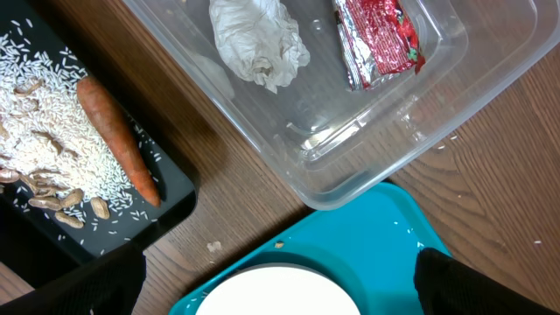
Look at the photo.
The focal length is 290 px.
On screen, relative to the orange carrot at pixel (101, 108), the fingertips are lower.
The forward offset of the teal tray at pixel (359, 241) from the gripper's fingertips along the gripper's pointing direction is 161 mm.
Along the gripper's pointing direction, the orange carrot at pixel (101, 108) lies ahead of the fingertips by 155 mm.
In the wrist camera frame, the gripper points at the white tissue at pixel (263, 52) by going up.
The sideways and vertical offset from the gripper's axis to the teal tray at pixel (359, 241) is 83 mm right and 139 mm down.
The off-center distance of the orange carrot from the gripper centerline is 147 mm left.
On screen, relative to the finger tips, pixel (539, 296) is lower.
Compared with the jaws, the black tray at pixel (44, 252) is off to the left.
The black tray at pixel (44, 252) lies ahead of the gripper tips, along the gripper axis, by 140 mm.
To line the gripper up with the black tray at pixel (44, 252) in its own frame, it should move 237 mm left and 135 mm down.
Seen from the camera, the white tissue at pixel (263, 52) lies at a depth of 209 mm.
